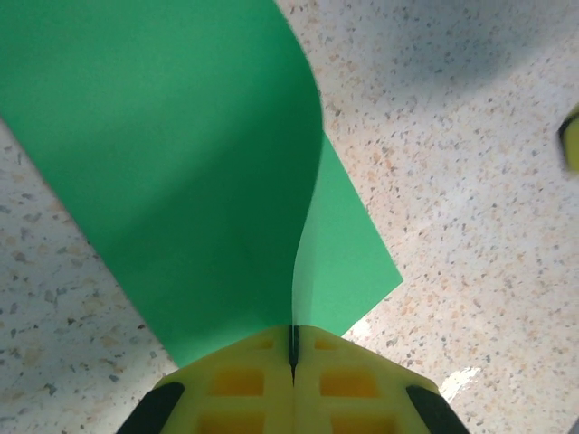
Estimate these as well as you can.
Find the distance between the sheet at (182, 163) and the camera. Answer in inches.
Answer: 5 in
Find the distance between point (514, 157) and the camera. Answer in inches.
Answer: 8 in
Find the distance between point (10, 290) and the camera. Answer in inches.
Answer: 4 in
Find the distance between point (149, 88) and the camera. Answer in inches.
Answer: 5 in
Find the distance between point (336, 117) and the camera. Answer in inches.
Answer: 6 in
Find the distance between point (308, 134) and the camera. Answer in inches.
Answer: 6 in
